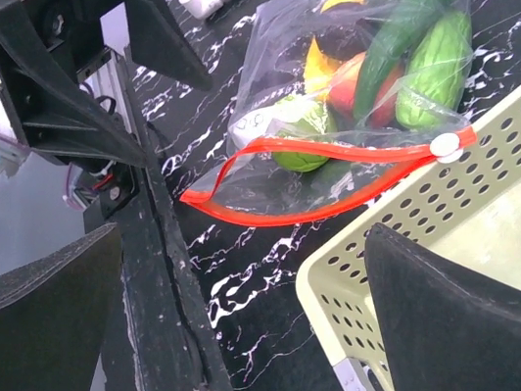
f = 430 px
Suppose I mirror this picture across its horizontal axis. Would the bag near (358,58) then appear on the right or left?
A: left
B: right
B
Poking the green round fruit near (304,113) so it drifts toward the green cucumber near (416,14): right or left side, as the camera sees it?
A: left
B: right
A
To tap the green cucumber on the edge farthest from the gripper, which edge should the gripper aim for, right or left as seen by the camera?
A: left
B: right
B
